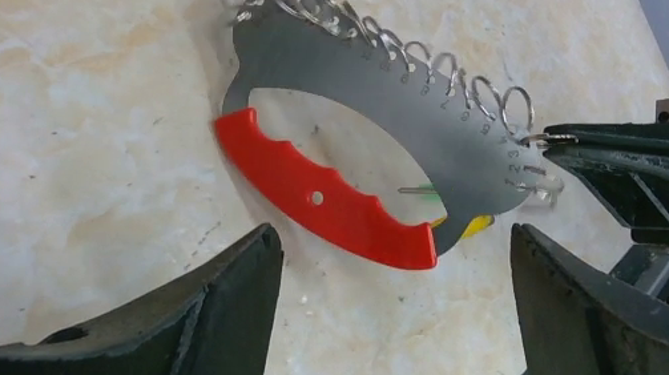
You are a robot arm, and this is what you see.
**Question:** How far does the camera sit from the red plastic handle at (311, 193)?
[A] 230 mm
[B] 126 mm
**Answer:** [A] 230 mm

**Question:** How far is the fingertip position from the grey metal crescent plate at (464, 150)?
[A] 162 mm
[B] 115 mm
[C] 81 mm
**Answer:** [C] 81 mm

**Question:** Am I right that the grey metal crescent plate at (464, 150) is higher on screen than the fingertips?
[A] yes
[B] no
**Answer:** [A] yes

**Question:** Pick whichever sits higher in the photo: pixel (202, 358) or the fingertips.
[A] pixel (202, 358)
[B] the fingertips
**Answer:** [B] the fingertips

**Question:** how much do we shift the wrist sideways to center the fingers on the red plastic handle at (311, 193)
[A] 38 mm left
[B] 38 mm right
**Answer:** [A] 38 mm left

